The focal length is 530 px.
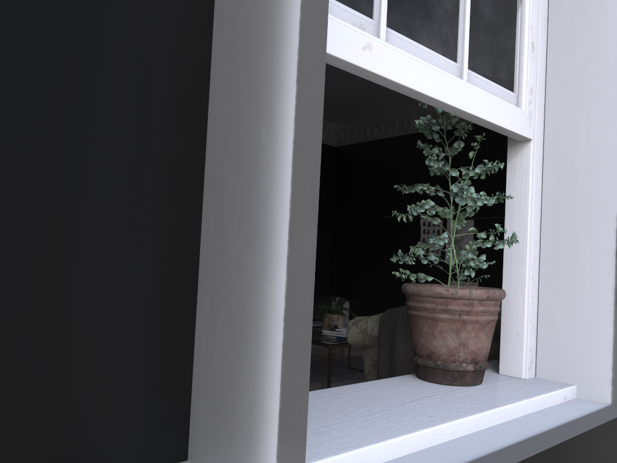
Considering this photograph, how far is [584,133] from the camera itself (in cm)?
202

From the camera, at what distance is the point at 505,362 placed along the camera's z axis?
210 centimetres

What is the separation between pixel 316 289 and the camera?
9.79 meters

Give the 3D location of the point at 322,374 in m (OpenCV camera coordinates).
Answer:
(0.17, 1.56, 6.28)

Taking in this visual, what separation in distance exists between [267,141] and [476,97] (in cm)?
111

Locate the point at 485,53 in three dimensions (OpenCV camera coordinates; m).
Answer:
(0.62, -0.66, 1.88)

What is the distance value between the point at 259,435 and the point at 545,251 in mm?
1599

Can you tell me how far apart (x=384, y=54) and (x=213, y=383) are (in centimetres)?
99

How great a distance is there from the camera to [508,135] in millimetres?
2024

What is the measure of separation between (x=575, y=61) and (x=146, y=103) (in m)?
1.76

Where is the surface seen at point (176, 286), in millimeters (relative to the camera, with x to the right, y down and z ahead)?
(-257, 87, 1042)

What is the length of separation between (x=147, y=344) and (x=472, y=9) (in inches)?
60.6

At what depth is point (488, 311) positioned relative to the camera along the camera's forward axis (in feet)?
6.04

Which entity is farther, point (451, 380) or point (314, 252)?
point (451, 380)

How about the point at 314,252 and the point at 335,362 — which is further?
the point at 335,362

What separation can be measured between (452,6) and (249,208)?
120cm

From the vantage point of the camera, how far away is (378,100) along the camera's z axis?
8.42 meters

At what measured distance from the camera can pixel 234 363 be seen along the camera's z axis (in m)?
0.97

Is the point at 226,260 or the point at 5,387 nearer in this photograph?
the point at 5,387

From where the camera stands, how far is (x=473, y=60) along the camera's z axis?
1.83 m

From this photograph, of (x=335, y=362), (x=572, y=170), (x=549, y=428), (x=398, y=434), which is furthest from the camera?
(x=335, y=362)

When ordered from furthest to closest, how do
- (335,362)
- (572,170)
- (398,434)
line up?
1. (335,362)
2. (572,170)
3. (398,434)

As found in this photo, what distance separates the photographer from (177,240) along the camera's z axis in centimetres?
104
